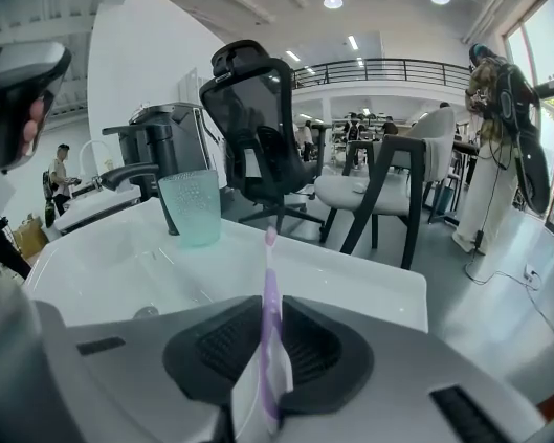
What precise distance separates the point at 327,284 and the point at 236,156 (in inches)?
34.06

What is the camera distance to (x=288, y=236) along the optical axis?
43.30 inches

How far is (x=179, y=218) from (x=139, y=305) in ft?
0.369

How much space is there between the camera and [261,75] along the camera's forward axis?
493 millimetres

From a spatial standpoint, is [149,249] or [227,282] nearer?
[227,282]

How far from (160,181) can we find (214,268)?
0.121m

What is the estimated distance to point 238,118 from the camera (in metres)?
0.666

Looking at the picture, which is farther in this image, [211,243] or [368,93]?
[368,93]

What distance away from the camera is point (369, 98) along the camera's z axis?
3608 millimetres

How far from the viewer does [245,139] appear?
730 mm

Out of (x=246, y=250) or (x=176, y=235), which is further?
(x=176, y=235)

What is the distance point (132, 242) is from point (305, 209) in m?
1.254

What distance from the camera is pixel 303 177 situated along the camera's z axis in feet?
2.737

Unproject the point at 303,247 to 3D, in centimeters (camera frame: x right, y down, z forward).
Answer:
(3.1, 3.1, 18.7)

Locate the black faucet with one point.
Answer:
(128, 174)

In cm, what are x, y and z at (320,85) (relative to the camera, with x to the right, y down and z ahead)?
(134.5, -413.3, 381.8)

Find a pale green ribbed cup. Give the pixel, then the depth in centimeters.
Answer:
(191, 205), 18.1 centimeters

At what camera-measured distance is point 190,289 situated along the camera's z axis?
14.4 cm

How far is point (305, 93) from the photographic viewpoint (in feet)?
13.672
